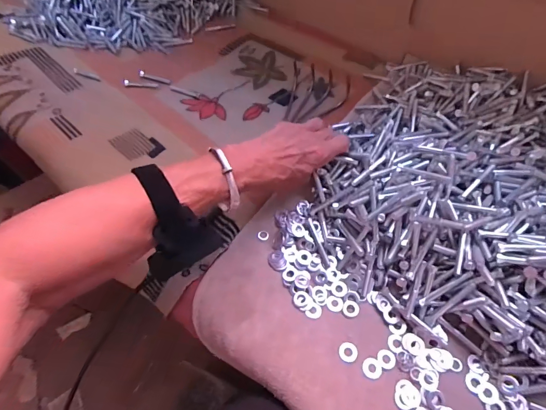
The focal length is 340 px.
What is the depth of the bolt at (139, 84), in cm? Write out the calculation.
Edge pixels: (123, 82), (159, 87)
True size ≈ 5.9 cm
Size in the image = √((159 - 123)² + (87 - 82)²) = 36 px
Distance = focal length · true size / size in the image = 340 · 5.9 / 36 = 55.7 cm
